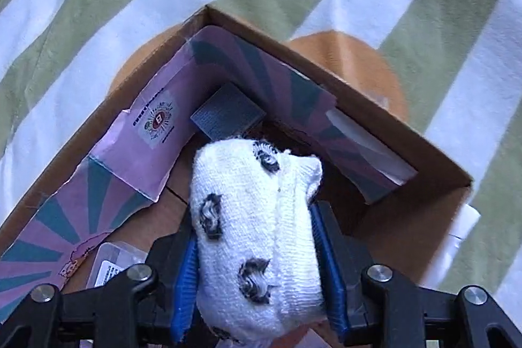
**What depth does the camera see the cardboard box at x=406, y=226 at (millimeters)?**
~156 mm

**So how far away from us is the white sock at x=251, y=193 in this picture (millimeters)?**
~96 mm

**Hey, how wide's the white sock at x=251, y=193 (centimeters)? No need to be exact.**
~3 cm

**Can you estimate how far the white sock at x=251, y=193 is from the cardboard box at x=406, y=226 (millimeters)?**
~106 mm

